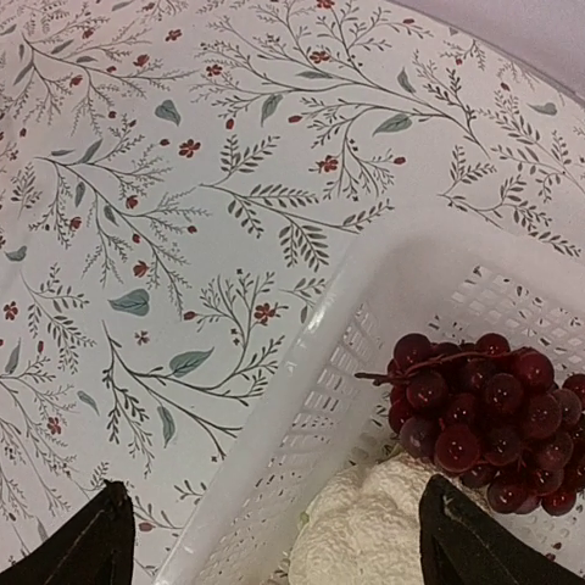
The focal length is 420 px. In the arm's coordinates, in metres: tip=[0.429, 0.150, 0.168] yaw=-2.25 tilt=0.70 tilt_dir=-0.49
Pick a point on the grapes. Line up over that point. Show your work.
Grapes: at (500, 421)
Going straight down, the gripper lands at: (303, 453)
Error right in the image ≈ 0.087 m
Error up in the image ≈ 0.009 m
Image right, in the arm's axes = (cos(yaw), sin(yaw)) = (cos(-2.25), sin(-2.25)) = (-0.628, -0.778)
Image up, in the arm's axes = (-sin(yaw), cos(yaw)) = (0.778, -0.628)
Move = error right · image right + error up · image up = 0.087 · (-0.628, -0.778) + 0.009 · (0.778, -0.628) = (-0.048, -0.073) m
New position = tip + move = (0.429, 0.150) + (-0.048, -0.073) = (0.381, 0.077) m
Length of the move = √((-0.048)² + (-0.073)²) = 0.087 m
Lined up before moving (within 0.02 m)? 0.087 ≥ 0.02, so no
